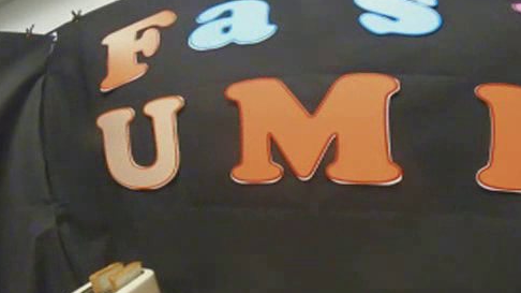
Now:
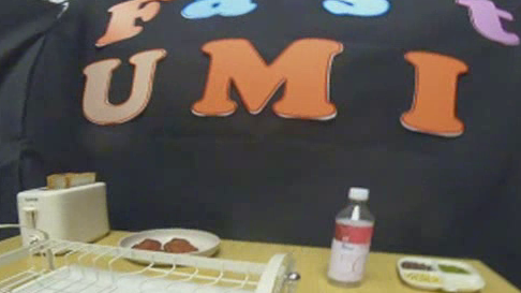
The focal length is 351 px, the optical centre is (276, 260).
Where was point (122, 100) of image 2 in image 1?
[150, 161]
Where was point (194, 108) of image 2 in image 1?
[234, 175]
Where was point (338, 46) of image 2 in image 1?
[393, 84]
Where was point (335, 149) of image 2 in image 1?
[401, 218]
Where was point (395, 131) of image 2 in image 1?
[469, 192]
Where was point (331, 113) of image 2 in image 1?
[396, 176]
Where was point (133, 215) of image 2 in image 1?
[187, 286]
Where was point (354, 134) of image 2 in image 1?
[421, 198]
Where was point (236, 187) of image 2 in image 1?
[294, 261]
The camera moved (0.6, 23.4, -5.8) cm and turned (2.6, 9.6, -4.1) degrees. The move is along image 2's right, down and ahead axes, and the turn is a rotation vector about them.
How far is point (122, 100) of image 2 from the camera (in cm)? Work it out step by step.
Same point in image 1: (150, 161)
Lens distortion: too large to triangulate
Depth ≈ 77.0 cm
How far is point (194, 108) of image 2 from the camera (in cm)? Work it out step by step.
Same point in image 1: (234, 175)
Lens distortion: too large to triangulate
Depth ≈ 75.7 cm
